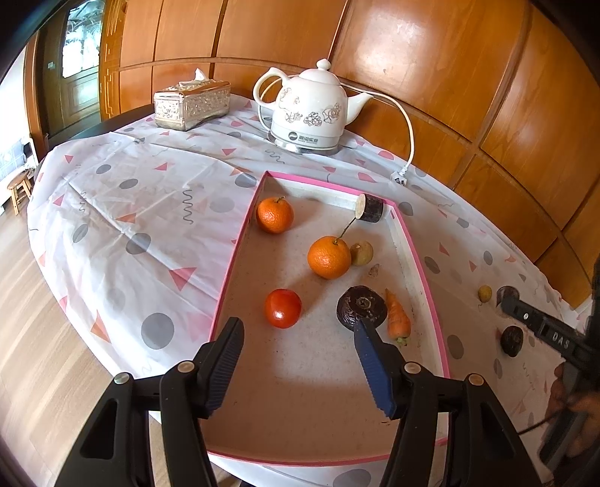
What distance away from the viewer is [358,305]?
182 mm

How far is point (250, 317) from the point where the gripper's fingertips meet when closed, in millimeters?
62

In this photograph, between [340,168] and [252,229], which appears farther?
[340,168]

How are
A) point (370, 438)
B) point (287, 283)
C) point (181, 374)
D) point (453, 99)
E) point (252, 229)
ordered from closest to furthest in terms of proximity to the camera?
point (181, 374)
point (370, 438)
point (287, 283)
point (252, 229)
point (453, 99)

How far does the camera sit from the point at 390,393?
65 mm

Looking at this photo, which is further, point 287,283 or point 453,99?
point 453,99

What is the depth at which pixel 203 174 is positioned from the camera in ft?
0.97

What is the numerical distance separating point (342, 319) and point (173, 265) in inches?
6.23

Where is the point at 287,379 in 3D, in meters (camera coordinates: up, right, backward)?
(-0.086, -0.008, -0.153)

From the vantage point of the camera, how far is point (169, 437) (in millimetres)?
41

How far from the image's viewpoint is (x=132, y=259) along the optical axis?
0.604 feet

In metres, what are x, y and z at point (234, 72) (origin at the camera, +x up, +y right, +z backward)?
(0.549, -0.186, -0.486)

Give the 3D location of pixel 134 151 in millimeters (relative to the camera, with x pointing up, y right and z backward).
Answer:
(210, -314, -321)

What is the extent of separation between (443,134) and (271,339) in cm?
53.4

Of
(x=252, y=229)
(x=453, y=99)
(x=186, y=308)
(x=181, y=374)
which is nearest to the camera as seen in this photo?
(x=181, y=374)

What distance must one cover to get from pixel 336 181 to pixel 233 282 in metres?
0.23

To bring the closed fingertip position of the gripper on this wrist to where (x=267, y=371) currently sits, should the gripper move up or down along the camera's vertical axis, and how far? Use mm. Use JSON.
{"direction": "down", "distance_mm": 46}

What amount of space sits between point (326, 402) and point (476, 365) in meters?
0.20

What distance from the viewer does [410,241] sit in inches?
9.91

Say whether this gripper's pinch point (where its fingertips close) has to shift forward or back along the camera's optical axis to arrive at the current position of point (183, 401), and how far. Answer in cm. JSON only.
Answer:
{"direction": "back", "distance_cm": 7.5}

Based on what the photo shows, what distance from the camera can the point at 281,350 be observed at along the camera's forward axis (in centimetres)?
16.6

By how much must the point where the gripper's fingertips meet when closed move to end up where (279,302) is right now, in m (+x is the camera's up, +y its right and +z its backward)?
(0.004, -0.013, -0.037)

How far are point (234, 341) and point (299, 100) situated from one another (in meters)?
0.40

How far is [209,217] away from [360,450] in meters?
0.27

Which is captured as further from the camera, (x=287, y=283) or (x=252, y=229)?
(x=252, y=229)

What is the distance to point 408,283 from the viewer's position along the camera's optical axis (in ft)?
0.78

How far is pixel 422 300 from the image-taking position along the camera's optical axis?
209 millimetres
